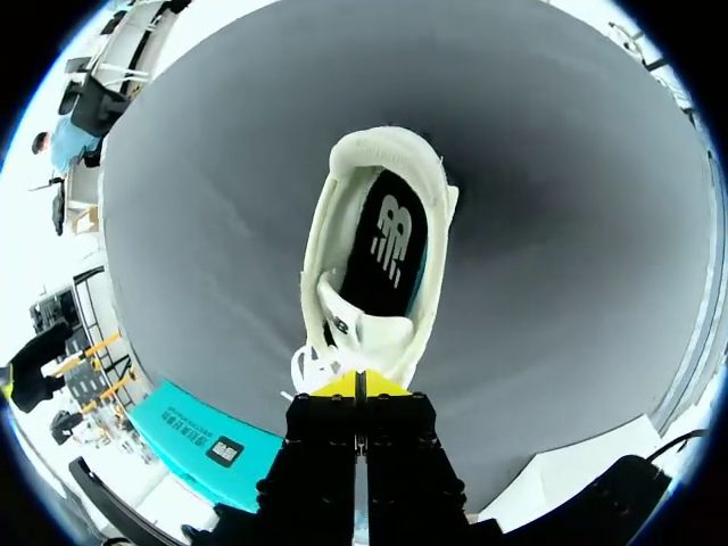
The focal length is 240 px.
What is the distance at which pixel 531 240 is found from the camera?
17.4 centimetres

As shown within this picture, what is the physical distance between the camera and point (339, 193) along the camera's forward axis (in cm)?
13.6

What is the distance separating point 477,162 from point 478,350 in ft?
0.581

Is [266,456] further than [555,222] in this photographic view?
Yes

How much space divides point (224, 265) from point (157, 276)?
19.3cm

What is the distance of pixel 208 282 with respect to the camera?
0.267 meters

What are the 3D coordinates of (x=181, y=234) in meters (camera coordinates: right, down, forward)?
(-0.249, -0.061, 0.260)

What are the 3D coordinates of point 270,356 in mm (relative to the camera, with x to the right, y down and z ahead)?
(-115, 97, 275)

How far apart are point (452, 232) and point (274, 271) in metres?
0.176

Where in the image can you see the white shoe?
(324, 228)

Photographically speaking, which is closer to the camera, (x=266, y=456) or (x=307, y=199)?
(x=307, y=199)

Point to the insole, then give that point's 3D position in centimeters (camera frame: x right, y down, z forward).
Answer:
[391, 245], at (2.0, -2.2, 15.6)

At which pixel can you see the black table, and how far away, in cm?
(546, 228), 16.7 cm

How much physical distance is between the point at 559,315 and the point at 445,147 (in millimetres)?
199

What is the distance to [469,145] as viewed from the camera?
0.165 metres

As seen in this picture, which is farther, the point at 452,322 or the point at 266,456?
the point at 266,456

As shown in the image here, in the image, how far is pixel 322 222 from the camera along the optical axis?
140mm

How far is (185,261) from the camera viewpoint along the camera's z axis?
270 millimetres

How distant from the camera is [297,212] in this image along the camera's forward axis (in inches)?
8.46

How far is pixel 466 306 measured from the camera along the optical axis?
205 millimetres
